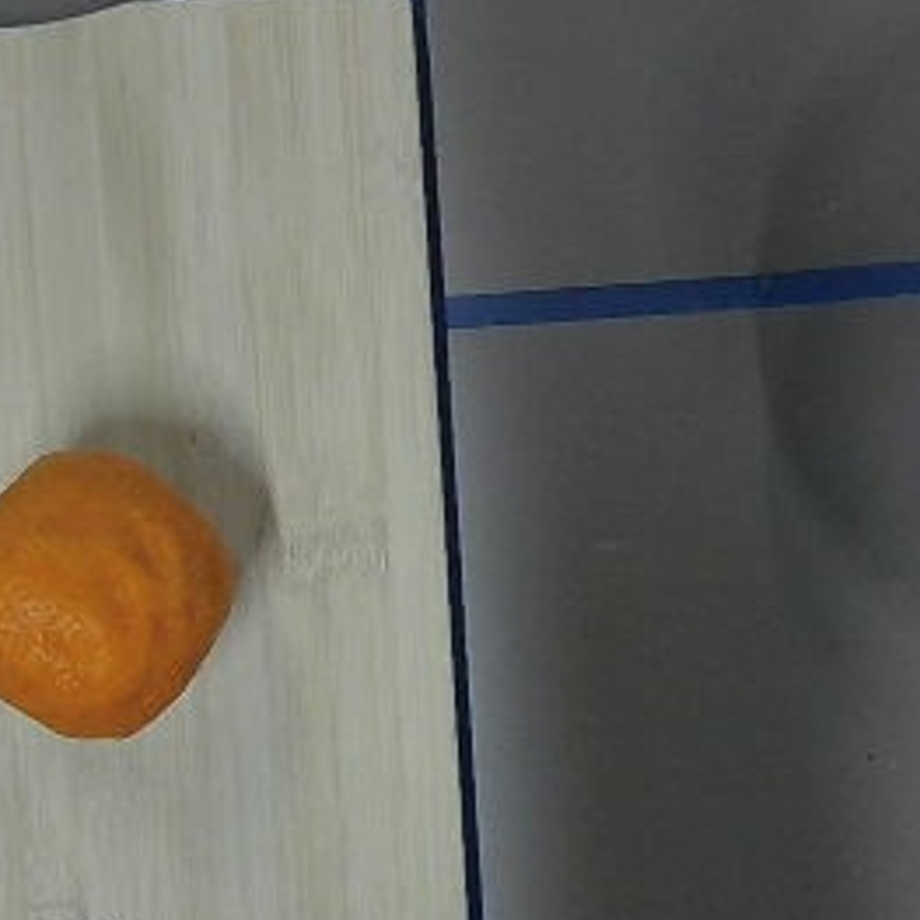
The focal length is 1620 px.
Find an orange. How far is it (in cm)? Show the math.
Location: (85, 589)
Endpoints: (13, 704), (163, 479)
Size in pixels = √((163 − 13)² + (704 − 479)²) = 270 px
Real size ≈ 7.1 cm
Distance = focal length × real size / size in pixels = 1620 × 7.1 / 270 = 42.6 cm
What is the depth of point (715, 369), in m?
0.484
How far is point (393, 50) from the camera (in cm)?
46.1
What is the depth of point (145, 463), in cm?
47.1
